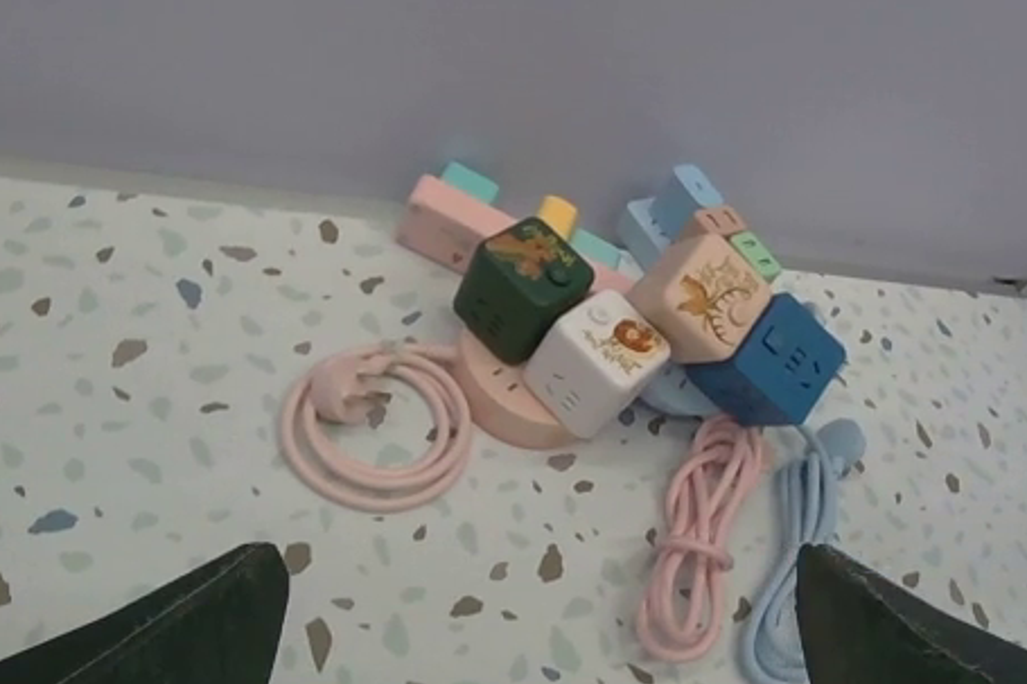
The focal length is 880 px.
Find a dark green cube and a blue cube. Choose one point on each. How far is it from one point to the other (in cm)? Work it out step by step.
Dark green cube: at (522, 283), depth: about 48.8 cm
Blue cube: at (775, 357), depth: about 51.2 cm
Gap across the image: about 15.0 cm
Depth gap = 51.2 - 48.8 = 2.4 cm
Straight-line distance = sqrt(gap across the image^2 + depth gap^2) = sqrt(15.0^2 + 2.4^2) = 15.2 cm
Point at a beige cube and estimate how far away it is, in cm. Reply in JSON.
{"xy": [696, 294], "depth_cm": 49.4}
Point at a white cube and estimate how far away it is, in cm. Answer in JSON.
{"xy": [597, 360], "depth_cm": 48.0}
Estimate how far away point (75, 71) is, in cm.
47.7
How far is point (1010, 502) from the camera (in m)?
0.714
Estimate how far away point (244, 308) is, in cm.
51.1
